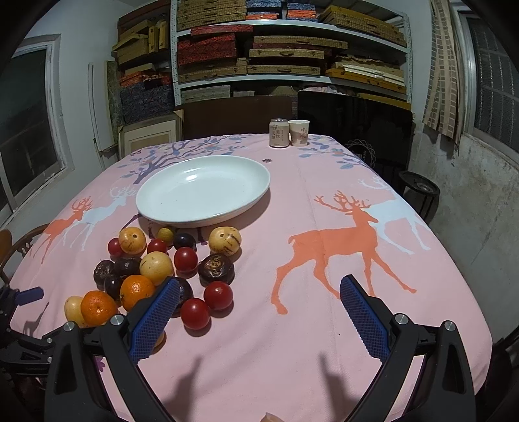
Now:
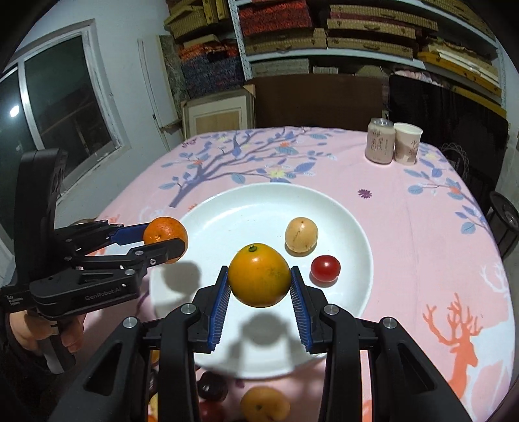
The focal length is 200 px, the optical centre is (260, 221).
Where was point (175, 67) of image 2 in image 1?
[115, 94]
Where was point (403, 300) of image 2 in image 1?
[297, 195]
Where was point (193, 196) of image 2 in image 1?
[150, 176]
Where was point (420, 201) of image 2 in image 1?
[308, 160]
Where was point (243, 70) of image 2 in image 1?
[174, 97]
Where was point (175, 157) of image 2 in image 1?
[127, 162]
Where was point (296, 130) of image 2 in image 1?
[219, 137]
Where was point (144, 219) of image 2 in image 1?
[114, 193]
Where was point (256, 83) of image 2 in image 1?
[185, 108]
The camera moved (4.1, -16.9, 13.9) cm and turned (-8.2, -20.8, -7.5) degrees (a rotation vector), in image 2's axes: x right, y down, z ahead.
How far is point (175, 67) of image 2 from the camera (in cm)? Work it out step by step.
Match in image 1: (115, 94)
Lens distortion: too large to triangulate
Depth ≈ 119.7 cm
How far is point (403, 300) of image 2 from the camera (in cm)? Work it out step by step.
Match in image 1: (297, 195)
Lens distortion: too large to triangulate
Depth ≈ 17.0 cm
